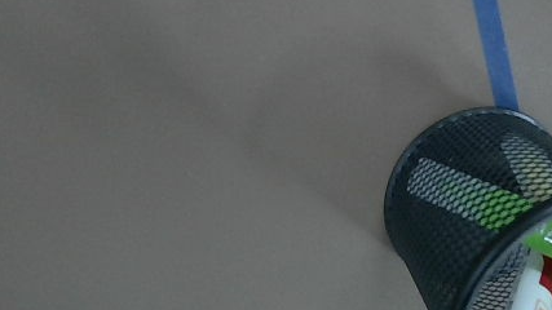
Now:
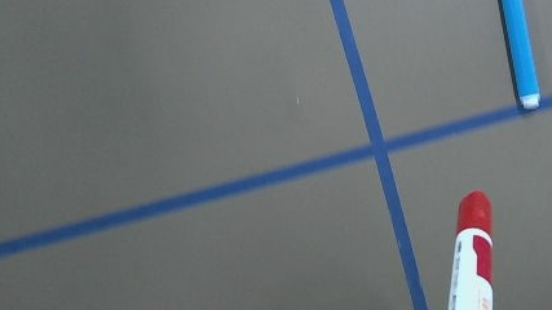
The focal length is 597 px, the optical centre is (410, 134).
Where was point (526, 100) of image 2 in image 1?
out of view
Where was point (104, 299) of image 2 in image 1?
out of view
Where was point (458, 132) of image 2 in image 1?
out of view
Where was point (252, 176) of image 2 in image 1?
out of view
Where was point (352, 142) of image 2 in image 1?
out of view
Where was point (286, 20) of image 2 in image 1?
out of view
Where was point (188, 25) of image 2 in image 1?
out of view
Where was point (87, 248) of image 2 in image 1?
out of view
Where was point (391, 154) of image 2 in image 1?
out of view
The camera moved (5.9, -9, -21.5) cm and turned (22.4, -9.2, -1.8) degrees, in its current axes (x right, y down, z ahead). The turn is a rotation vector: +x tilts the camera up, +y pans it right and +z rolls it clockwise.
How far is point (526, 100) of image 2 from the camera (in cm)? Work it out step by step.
In image 1: out of view, so can't triangulate
Estimated depth ≈ 45.4 cm
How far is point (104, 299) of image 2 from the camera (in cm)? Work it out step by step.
In image 1: out of view, so can't triangulate
Estimated depth ≈ 42.2 cm
